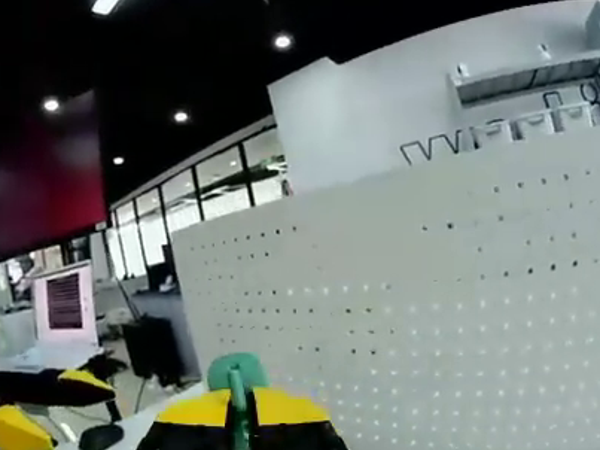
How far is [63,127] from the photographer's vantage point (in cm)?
60.2

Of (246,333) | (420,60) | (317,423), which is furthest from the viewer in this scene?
(420,60)

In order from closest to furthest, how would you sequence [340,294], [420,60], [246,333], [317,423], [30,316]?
[317,423], [340,294], [246,333], [420,60], [30,316]

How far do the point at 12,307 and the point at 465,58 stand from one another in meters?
5.922

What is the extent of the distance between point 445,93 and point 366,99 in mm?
726

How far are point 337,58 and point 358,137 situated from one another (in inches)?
32.32

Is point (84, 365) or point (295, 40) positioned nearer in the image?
point (84, 365)

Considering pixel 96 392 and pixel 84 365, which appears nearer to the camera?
pixel 96 392

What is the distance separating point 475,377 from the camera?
270mm

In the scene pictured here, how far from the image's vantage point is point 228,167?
14.415ft

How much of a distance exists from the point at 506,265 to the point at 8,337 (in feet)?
14.345

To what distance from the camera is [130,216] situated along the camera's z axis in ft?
18.391

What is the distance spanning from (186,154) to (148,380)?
354.2 centimetres

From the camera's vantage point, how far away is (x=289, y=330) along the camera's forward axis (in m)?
0.402

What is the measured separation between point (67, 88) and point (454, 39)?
3754 mm

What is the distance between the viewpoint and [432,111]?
94.58 inches

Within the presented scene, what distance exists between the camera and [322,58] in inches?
109.60

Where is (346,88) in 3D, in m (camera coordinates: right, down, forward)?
(0.466, -1.255, 2.720)

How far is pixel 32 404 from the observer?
14.7cm

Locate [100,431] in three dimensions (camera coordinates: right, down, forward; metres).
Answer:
(-0.353, 0.387, 0.403)

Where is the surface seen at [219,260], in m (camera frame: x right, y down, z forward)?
(-0.120, 0.053, 0.462)

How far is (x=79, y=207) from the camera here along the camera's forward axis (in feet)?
1.941

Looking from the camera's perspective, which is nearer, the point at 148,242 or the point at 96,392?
the point at 96,392
